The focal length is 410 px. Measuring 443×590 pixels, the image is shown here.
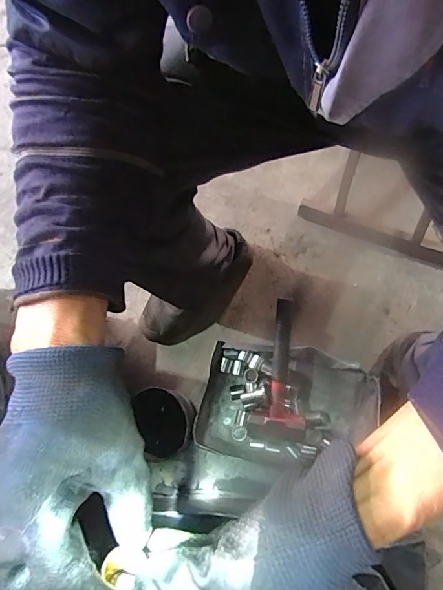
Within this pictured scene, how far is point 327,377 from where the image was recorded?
0.717 m

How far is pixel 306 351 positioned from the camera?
72.0 centimetres

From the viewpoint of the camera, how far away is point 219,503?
697mm

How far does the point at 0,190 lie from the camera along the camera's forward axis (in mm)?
954

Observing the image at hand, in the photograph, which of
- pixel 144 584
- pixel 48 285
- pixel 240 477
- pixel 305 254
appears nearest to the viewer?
pixel 144 584

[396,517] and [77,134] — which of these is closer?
[396,517]

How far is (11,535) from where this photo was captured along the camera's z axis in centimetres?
21.3

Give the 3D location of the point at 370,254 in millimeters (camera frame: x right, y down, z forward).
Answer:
(300, -81, 785)

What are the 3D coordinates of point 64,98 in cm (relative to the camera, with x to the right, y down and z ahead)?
(-10.3, -13.2, 29.0)

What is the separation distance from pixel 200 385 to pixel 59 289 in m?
0.545

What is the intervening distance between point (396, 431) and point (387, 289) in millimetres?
585

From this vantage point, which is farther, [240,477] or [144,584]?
[240,477]

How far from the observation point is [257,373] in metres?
0.733

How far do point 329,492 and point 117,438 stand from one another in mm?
125

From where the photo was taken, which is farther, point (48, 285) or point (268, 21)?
point (48, 285)

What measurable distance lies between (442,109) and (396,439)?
0.658 ft

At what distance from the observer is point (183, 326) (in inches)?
31.08

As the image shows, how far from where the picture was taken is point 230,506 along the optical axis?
27.21 inches

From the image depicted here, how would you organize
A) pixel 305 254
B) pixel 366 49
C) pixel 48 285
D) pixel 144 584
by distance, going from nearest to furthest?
pixel 366 49
pixel 144 584
pixel 48 285
pixel 305 254

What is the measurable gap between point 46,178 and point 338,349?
0.586 m

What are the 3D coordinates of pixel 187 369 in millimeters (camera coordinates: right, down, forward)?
(-59, 144, 792)

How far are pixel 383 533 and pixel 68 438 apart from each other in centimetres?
17.5

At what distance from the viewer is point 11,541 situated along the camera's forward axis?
21.4 cm
